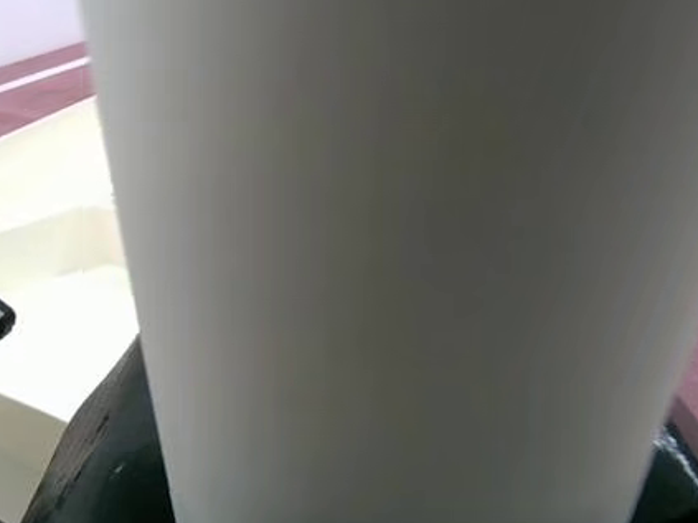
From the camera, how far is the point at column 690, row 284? ~58 mm.
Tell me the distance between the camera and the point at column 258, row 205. ~52 mm.
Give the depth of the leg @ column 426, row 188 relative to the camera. ~49 mm.
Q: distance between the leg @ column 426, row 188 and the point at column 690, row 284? ~25 mm.
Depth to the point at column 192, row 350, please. ~61 mm.
